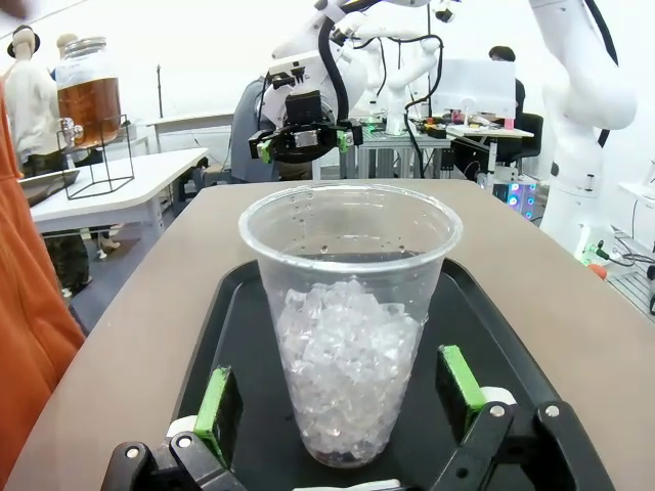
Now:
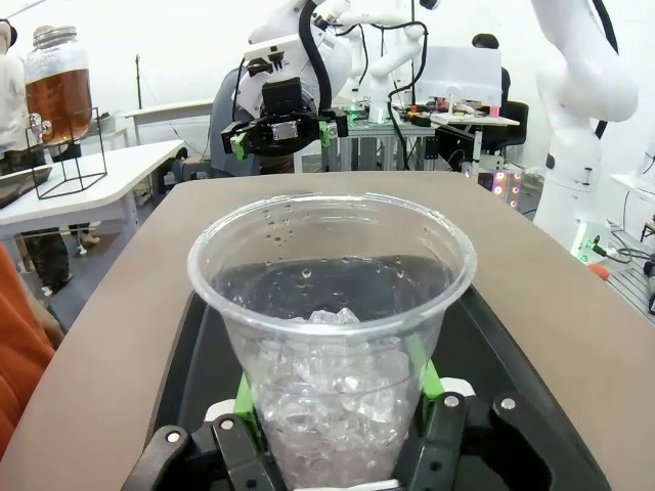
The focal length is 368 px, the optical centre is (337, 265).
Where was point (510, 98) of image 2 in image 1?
[525, 110]
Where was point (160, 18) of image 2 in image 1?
[180, 29]
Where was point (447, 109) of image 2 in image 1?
[463, 121]
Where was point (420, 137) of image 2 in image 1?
[436, 149]
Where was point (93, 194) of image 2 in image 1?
[121, 196]
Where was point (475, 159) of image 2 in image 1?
[490, 170]
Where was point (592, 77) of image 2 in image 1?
[592, 87]
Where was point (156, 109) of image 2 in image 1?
[177, 119]
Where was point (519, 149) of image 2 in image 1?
[534, 161]
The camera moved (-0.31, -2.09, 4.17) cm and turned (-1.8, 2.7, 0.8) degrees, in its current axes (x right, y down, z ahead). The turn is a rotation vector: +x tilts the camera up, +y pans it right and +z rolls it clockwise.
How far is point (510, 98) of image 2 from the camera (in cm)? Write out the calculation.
In image 1: (525, 110)
Lens distortion: too large to triangulate
Estimated depth ≈ 327.0 cm
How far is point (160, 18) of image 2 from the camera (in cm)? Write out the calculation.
In image 1: (180, 29)
Lens distortion: too large to triangulate
Estimated depth ≈ 277.8 cm
